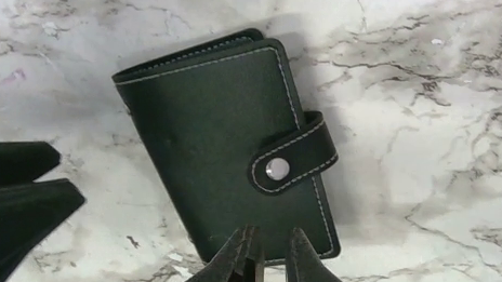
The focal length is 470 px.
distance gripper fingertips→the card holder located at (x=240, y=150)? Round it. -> It's 3 inches.
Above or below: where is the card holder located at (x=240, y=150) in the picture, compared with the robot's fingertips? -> The card holder located at (x=240, y=150) appears above the robot's fingertips in the picture.
